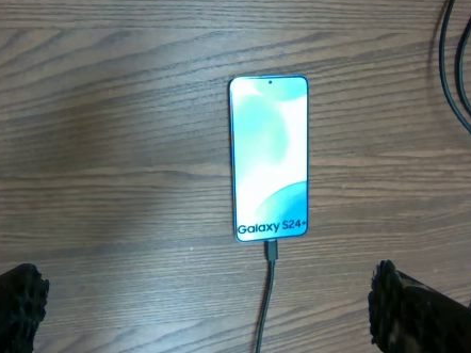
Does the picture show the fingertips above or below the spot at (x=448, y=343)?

above

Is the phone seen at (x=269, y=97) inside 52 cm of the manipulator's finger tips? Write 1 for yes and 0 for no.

1

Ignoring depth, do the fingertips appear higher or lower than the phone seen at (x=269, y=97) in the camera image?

lower

